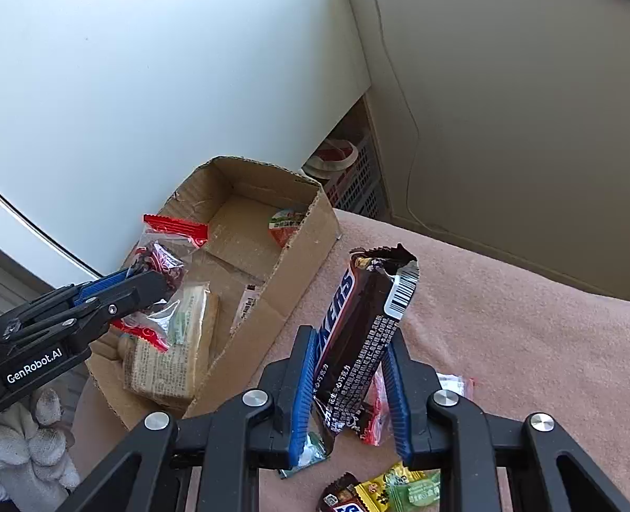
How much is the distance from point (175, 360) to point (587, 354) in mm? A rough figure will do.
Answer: 329mm.
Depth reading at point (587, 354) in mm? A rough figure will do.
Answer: 170mm.
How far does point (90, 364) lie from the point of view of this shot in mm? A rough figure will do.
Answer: 246mm.
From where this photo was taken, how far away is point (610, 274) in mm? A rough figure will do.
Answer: 569mm.
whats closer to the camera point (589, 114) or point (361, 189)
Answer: Point (589, 114).
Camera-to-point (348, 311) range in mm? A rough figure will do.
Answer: 106mm.
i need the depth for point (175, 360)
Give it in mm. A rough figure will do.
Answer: 244mm.
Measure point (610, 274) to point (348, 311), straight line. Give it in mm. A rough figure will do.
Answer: 871mm.
